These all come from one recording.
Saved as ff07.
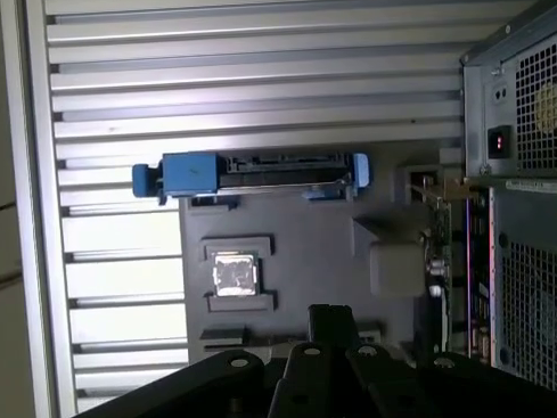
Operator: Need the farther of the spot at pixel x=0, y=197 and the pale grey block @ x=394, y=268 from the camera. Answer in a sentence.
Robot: The spot at pixel x=0, y=197 is farther.
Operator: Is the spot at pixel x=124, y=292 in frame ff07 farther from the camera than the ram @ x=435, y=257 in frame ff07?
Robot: Yes.
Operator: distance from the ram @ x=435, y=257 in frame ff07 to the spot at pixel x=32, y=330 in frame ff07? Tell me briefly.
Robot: roughly 33.4 centimetres
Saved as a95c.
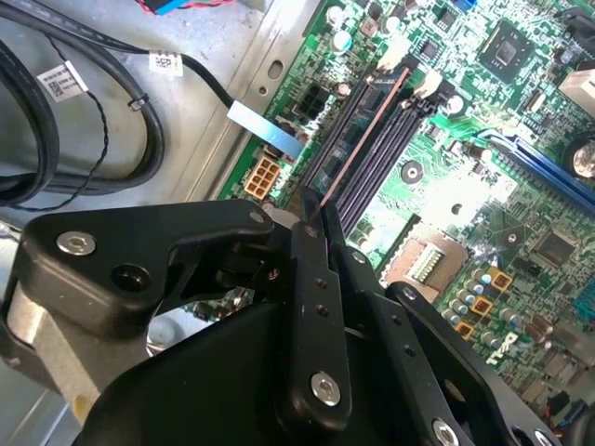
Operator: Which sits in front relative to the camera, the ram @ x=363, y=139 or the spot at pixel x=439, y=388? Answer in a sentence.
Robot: The spot at pixel x=439, y=388 is closest.
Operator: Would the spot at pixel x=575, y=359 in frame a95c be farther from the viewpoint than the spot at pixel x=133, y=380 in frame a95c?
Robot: Yes.
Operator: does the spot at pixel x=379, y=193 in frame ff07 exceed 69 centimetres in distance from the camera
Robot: No.
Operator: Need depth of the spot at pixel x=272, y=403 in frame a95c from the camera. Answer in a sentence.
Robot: The spot at pixel x=272, y=403 in frame a95c sits about 6.4 centimetres away.
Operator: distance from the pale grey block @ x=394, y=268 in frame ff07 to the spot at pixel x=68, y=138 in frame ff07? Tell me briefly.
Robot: 29.1 centimetres or so.
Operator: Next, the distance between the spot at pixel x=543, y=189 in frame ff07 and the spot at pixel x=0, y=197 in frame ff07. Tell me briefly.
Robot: Best guess: 129.9 centimetres.
